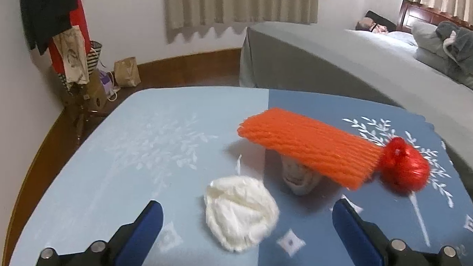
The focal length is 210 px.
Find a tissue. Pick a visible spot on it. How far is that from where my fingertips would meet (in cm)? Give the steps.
Where the fingertips would meet: at (246, 195), depth ≈ 13.1 cm
Tissue: at (240, 222), depth ≈ 13.7 cm
Ahead = object depth - fingertip depth = 13.7 - 13.1 = 0.6 cm
Right of the fingertips ≈ -0.5 cm
Down from the fingertips ≈ 2.1 cm
Total distance = √(ahead² + right² + down²) = √(0.6² + (-0.5)² + 2.1²) = 2.2 cm
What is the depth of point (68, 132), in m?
1.043
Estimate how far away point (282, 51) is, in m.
1.097
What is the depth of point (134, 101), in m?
0.347
